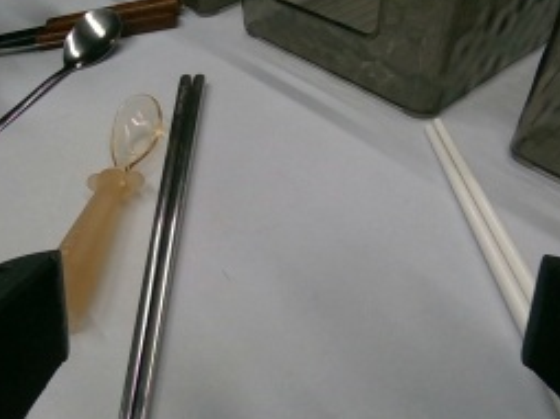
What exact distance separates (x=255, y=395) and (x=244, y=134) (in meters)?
0.137

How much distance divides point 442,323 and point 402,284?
0.064ft

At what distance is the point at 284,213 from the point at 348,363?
71mm

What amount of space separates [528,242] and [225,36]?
0.228 m

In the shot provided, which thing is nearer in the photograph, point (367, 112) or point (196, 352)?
point (196, 352)

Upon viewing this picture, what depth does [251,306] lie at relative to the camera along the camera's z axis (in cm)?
17.2

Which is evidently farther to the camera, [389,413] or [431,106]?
[431,106]

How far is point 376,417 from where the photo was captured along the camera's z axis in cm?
14.2

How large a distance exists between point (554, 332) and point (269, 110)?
19.5 cm

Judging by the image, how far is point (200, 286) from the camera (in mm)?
179

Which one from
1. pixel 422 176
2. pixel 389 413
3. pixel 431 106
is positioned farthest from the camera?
pixel 431 106

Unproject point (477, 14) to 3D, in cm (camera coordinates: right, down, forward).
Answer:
(8.6, -8.6, 22.0)

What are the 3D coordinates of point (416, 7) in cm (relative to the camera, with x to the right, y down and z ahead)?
(5.8, -8.7, 21.4)

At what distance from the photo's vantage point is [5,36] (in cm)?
33.4

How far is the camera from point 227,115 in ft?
0.842

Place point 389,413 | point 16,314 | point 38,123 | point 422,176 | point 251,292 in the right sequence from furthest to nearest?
point 38,123 → point 422,176 → point 251,292 → point 389,413 → point 16,314

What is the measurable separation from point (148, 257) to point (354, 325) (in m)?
0.084

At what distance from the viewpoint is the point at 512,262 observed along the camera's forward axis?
0.179m

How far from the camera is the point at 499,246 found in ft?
0.609

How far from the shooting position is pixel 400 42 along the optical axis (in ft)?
0.753

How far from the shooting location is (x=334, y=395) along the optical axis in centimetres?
14.7

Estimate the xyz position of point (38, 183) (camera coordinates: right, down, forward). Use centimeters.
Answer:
(-11.9, -1.3, 22.7)

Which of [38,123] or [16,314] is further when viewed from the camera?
[38,123]
